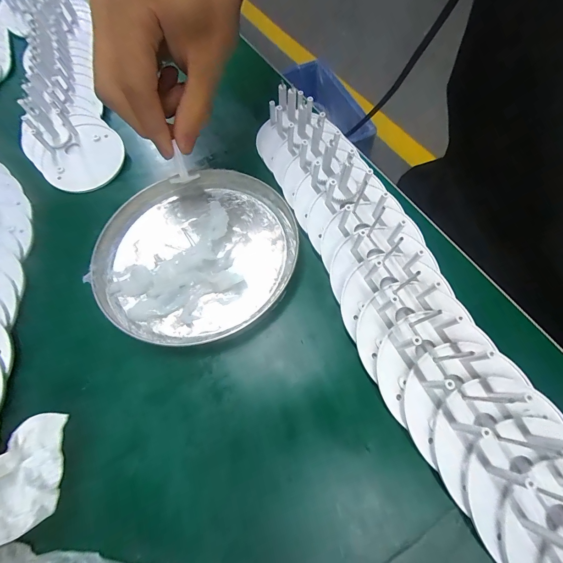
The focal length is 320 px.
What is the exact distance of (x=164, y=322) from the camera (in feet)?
0.613

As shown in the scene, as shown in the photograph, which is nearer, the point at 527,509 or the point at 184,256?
the point at 527,509

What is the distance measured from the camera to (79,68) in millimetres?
300

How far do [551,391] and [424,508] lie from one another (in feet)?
0.303

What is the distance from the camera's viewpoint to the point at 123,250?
212 mm

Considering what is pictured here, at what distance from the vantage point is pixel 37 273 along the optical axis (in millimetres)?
208

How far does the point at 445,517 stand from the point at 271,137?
250mm

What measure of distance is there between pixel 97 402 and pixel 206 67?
198 mm

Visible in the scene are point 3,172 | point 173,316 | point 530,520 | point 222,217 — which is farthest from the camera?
point 3,172

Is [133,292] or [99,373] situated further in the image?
[133,292]

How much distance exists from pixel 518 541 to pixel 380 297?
0.111 metres

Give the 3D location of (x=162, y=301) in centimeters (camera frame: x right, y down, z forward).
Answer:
(-7.0, 1.2, 18.9)

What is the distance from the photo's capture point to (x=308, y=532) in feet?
0.444

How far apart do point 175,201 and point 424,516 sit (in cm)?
23.2

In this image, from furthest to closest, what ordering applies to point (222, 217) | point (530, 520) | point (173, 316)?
point (222, 217) > point (173, 316) > point (530, 520)

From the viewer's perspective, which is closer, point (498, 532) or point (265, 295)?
point (498, 532)

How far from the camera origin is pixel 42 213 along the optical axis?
0.753 feet

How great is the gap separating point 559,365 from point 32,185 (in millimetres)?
363

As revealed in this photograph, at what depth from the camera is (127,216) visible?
8.76 inches

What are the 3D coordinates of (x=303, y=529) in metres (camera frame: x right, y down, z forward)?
(0.010, 0.106, 0.136)

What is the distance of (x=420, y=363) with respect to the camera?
15.5cm

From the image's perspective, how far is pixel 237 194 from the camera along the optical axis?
23.1cm

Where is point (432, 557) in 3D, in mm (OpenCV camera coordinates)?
(61, 112, 129)
